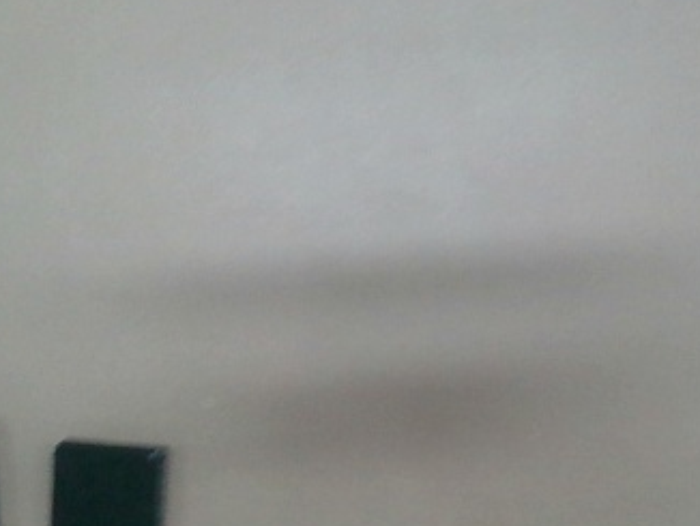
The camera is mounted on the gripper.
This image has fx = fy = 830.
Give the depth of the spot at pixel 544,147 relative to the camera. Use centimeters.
roughly 51.6 centimeters
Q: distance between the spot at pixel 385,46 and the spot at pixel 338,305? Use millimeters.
roughly 164 millimeters
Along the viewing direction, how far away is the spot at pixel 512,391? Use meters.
roughly 0.530 meters
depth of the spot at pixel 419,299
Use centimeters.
roughly 52.7 centimeters
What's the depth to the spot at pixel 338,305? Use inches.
roughly 20.9 inches
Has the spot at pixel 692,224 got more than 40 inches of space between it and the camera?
no
